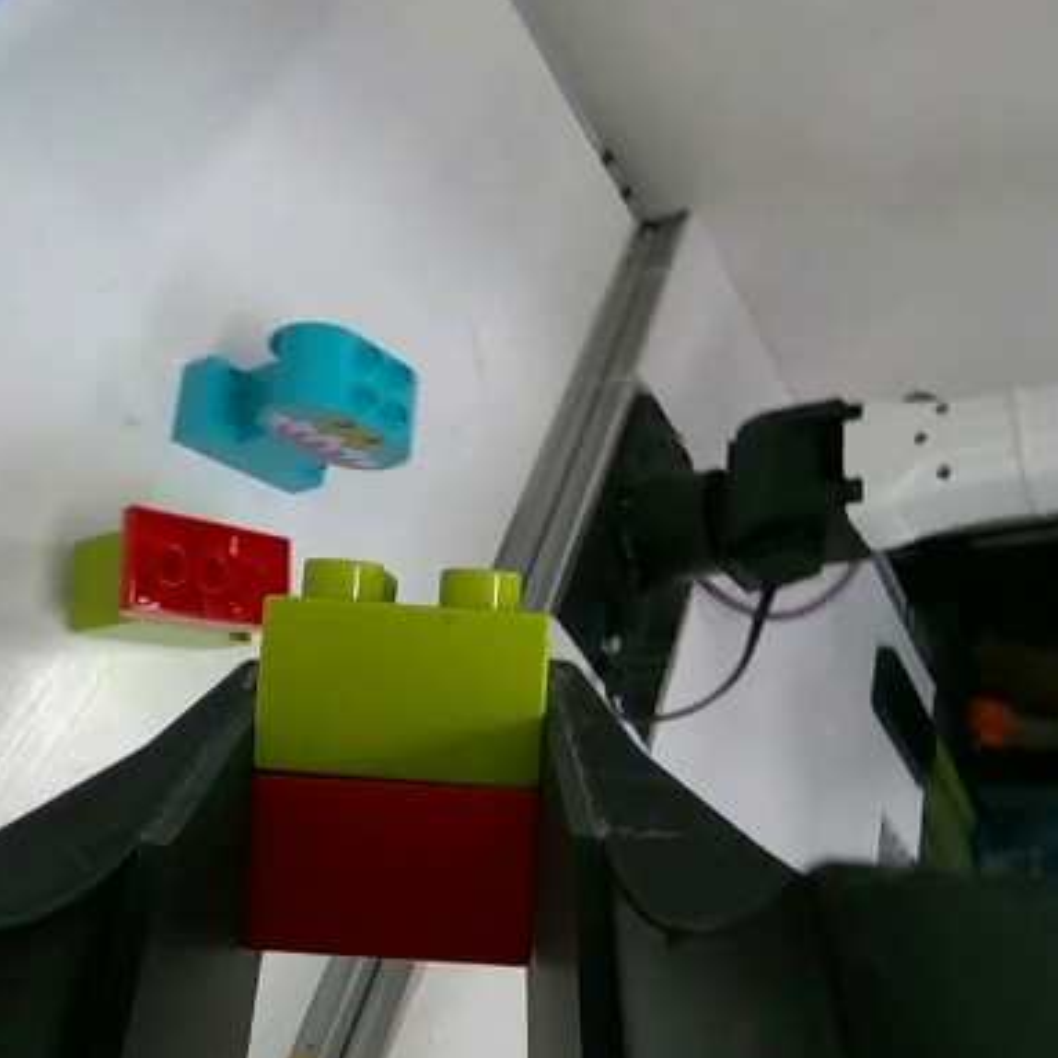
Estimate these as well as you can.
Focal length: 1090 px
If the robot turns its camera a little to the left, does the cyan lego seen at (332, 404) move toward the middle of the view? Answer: yes
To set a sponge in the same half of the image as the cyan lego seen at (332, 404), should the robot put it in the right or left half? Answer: left
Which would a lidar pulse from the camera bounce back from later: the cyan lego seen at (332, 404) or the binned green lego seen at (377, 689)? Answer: the cyan lego
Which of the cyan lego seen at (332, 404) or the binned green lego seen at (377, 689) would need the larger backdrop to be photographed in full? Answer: the cyan lego
